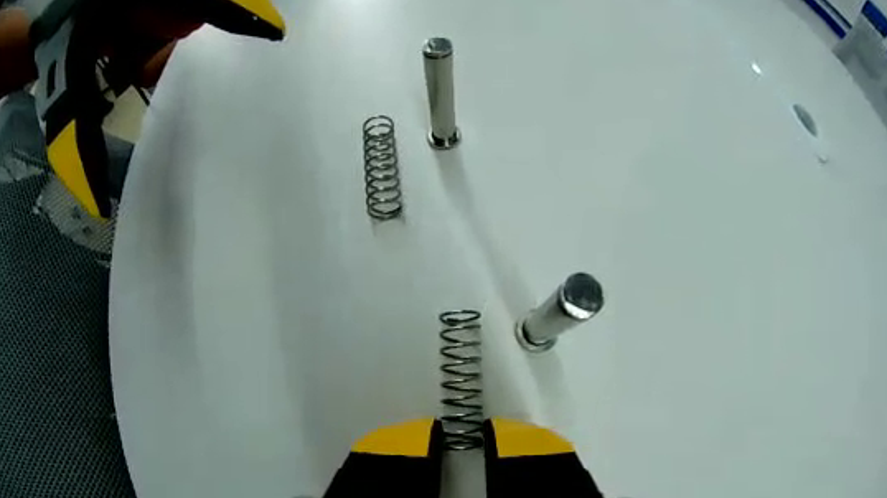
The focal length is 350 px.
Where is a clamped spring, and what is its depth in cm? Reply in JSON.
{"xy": [460, 368], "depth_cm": 12.7}
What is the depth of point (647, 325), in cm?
13.2
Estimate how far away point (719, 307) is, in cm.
13.3
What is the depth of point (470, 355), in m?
0.129
